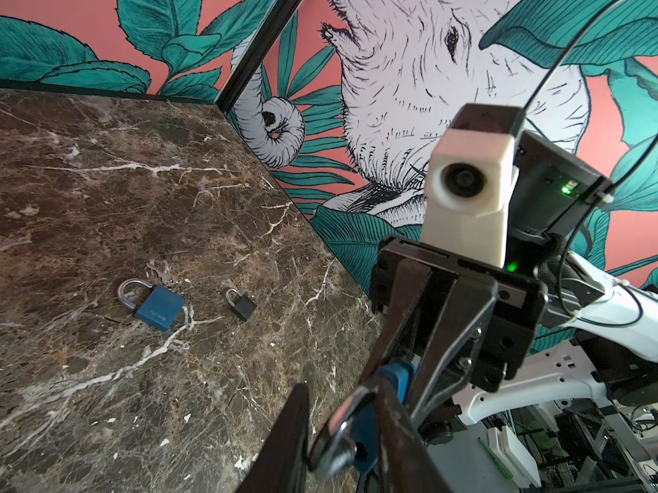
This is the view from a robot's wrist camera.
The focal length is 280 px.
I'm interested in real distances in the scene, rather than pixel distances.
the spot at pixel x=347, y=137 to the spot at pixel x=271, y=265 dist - 35.7 cm
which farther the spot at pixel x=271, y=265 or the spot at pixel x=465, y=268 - the spot at pixel x=271, y=265
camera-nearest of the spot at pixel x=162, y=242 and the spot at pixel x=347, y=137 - the spot at pixel x=162, y=242
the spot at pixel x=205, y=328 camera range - 38.8 cm
